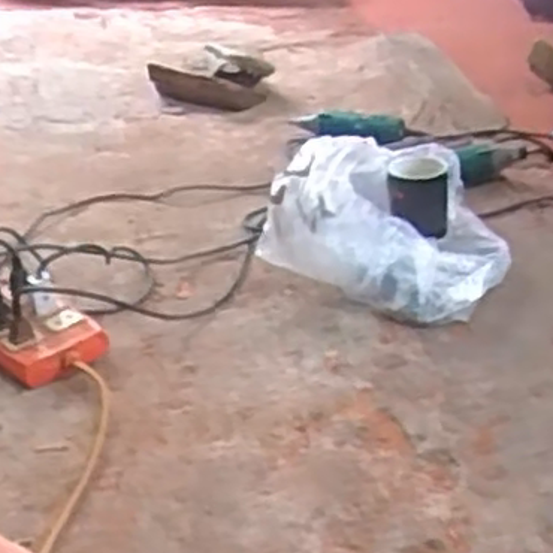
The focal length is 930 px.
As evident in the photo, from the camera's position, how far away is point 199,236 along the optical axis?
1274 millimetres

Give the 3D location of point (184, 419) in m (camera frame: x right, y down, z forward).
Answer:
(-0.093, 0.146, 0.954)

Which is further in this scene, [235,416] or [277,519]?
[235,416]

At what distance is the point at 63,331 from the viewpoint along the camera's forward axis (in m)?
1.042

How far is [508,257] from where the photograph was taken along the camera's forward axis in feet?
3.614

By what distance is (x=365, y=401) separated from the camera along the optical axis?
961 millimetres

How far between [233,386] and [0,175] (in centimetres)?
69.4

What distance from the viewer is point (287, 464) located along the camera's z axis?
887mm

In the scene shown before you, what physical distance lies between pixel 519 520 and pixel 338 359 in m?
0.296

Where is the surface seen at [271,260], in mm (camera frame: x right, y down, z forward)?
(-6, -19, 1124)

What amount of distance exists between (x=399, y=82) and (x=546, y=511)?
3.317 feet

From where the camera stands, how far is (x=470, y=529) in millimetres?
800

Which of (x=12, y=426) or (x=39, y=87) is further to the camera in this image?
(x=39, y=87)

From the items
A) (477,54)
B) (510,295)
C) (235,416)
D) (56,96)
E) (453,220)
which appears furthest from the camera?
(477,54)

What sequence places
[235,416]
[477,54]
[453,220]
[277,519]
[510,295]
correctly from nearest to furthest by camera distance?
[277,519] → [235,416] → [510,295] → [453,220] → [477,54]

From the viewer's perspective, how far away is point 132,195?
144.0 cm

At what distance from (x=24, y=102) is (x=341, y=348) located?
3.133 ft

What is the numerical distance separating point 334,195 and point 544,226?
0.919ft

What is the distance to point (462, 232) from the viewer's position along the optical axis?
1172 mm

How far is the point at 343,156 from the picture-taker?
1.141 m

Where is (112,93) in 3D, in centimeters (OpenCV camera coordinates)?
(-30.4, -34.1, 177.7)

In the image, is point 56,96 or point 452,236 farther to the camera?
point 56,96

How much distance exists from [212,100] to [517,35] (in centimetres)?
77.2
